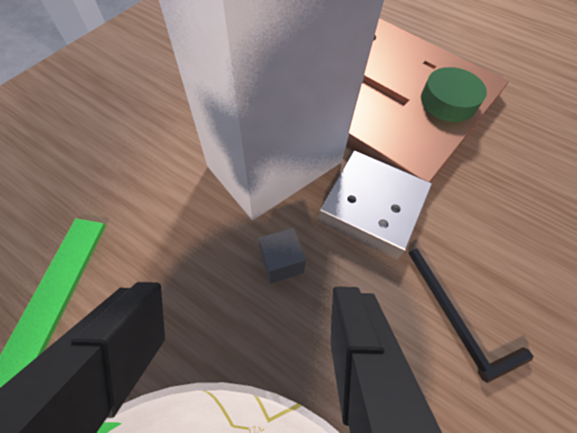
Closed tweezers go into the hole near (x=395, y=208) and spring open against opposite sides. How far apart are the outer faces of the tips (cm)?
0.7 cm.

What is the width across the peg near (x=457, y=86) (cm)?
4.7 cm.

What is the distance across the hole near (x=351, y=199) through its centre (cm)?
0.7 cm.

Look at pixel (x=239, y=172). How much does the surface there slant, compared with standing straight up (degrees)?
0°.

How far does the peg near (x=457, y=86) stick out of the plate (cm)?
1.6 cm.

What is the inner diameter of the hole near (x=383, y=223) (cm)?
0.7 cm.

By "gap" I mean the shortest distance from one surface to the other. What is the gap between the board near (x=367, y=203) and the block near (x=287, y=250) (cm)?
2.5 cm.

